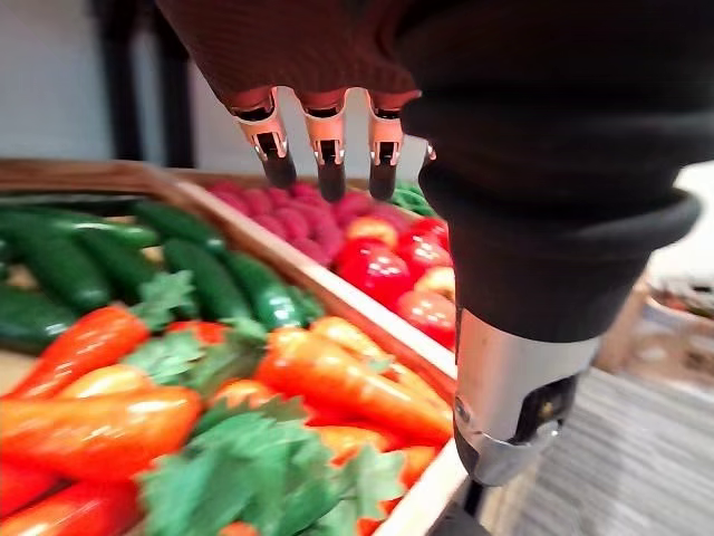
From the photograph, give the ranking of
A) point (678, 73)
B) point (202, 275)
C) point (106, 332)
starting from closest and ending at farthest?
point (678, 73)
point (106, 332)
point (202, 275)

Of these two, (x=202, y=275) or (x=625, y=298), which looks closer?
(x=625, y=298)

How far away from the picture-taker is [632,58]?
0.04 meters

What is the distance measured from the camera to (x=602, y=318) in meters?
0.07

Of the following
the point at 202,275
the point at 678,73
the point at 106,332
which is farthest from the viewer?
the point at 202,275

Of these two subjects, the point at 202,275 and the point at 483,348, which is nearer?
the point at 483,348

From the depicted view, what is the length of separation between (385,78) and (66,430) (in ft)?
0.69

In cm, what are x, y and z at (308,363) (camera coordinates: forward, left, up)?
(23.8, 4.1, -6.0)

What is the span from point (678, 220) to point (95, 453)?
22.8 centimetres

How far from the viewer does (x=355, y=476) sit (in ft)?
0.60

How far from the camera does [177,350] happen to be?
0.24 m

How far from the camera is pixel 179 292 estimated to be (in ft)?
1.00

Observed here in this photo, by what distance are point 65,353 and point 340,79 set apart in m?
0.26

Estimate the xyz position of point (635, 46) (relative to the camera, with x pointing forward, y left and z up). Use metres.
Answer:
(0.039, -0.031, 0.027)

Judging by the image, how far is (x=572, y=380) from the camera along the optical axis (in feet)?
0.25

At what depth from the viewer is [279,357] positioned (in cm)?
23.6

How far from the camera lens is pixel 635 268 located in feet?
0.20

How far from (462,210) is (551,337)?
1.27 inches

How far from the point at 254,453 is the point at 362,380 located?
9.8cm

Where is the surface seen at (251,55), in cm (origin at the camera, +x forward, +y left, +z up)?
(7.6, 2.6, 5.0)

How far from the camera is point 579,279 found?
60 mm

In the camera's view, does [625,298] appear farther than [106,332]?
No

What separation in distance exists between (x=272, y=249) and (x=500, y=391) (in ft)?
1.13
